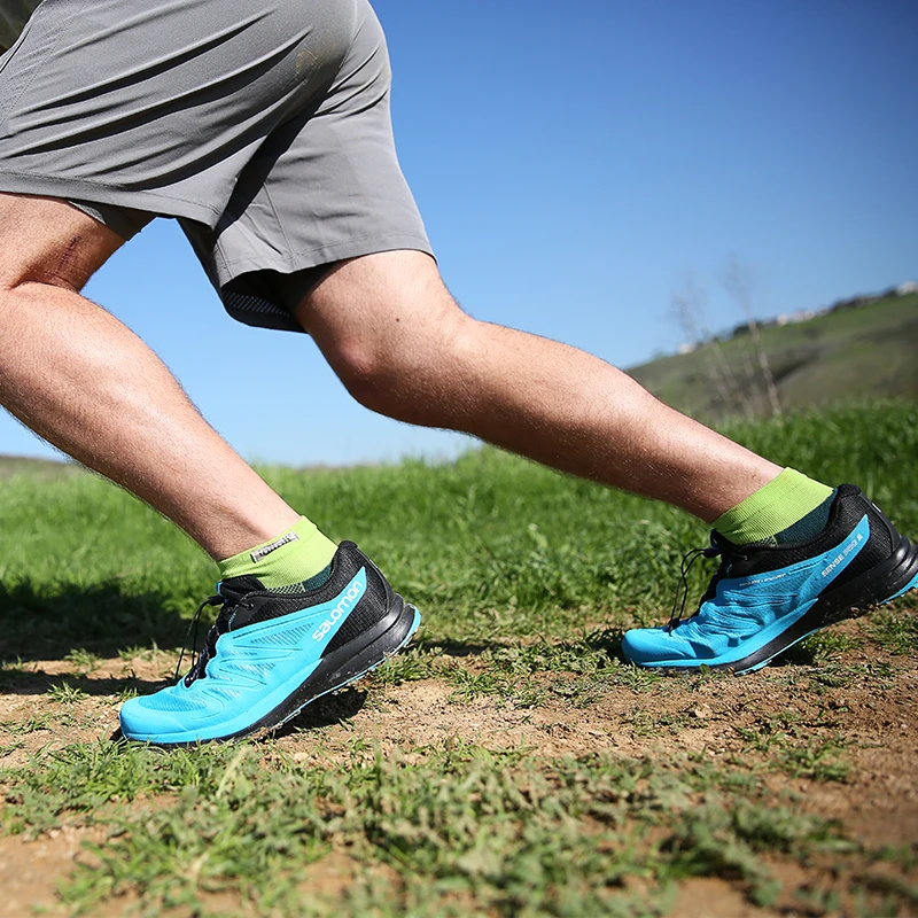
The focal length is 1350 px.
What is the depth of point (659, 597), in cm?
161.9
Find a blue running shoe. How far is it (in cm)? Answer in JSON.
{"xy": [277, 654], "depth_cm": 118.5}
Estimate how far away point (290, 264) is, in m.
1.330
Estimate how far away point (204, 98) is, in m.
1.216
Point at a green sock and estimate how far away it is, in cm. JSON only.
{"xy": [779, 512], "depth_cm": 127.1}
